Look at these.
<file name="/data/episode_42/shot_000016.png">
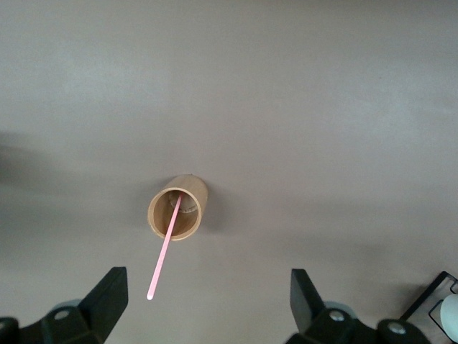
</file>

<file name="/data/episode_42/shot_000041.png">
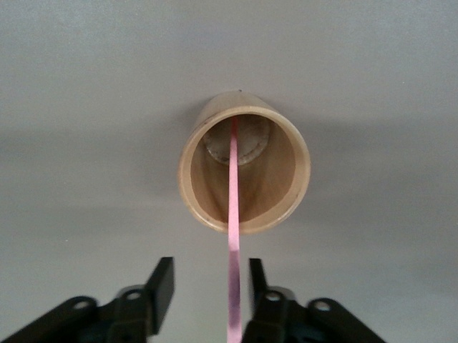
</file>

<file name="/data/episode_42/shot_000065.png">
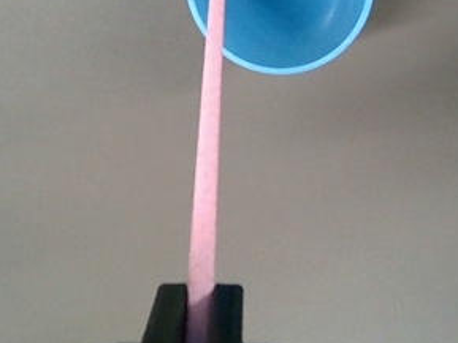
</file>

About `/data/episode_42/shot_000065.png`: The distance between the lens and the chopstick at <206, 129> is 7.5 in.
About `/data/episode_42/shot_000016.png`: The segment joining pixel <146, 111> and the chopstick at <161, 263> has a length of 10.9 in.
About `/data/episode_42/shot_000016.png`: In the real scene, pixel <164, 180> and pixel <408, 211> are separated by 18.8 in, point to point.
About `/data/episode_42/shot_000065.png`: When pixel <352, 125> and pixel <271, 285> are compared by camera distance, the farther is pixel <271, 285>.
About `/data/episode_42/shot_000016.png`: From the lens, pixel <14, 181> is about 20.9 in away.
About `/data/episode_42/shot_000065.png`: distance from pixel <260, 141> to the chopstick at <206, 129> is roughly 8.4 in
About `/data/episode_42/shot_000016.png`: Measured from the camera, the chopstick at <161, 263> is 14.8 in away.
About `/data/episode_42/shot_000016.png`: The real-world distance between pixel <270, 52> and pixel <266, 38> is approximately 1.0 in.
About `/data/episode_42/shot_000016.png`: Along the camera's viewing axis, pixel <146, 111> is 20.0 in out.
